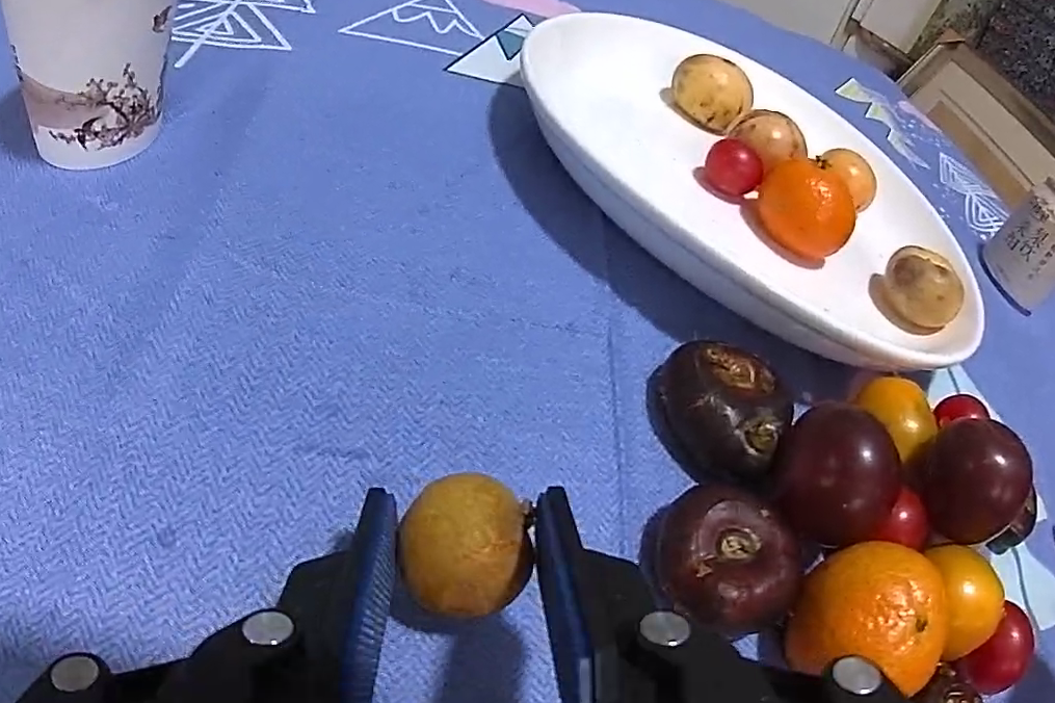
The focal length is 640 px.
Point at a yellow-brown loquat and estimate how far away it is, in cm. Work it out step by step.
Pixel: (463, 544)
Edge pixels: (465, 473), (465, 618)
Apparent size = 618 − 473 = 145 px
Actual size ≈ 2.8 cm
Depth = focal length × actual size ÷ apparent size = 640 × 2.8 ÷ 145 = 12.4 cm
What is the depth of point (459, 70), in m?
0.299
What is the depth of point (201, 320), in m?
0.168
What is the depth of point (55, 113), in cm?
17.6
